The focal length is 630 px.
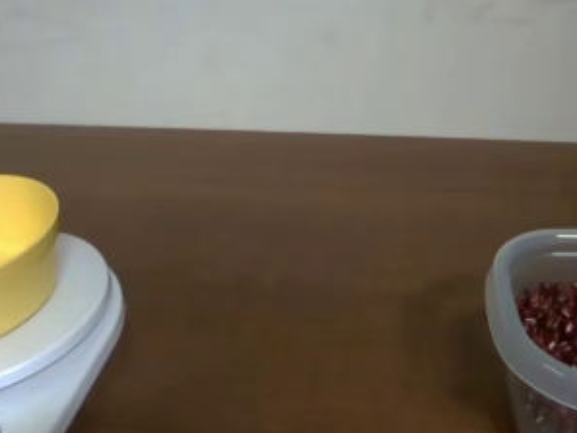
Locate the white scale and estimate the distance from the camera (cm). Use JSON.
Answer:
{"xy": [61, 348], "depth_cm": 32.0}

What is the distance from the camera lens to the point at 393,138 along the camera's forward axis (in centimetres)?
61.2

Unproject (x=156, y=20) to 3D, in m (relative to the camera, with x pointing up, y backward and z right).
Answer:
(0.188, -0.603, -0.126)

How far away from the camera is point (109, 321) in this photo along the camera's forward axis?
13.91 inches

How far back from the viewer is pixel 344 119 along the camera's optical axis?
24.45 inches

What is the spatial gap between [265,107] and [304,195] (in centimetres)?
14.6

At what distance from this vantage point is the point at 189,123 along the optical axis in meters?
0.651

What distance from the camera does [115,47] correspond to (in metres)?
0.623

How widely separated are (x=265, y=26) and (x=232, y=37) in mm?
34

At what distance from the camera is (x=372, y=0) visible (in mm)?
561

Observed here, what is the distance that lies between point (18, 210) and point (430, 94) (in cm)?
38.6

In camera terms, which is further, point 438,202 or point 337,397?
point 438,202

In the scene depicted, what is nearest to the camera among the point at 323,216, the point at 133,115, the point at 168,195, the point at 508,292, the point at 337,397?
the point at 508,292

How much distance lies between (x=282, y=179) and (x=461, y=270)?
0.187 meters

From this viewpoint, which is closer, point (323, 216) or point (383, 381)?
point (383, 381)

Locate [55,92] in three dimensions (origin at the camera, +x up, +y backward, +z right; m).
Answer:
(0.130, -0.659, -0.243)

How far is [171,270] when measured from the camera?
43.6 cm

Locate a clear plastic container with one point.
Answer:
[537,414]

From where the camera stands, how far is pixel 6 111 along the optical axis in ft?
2.231
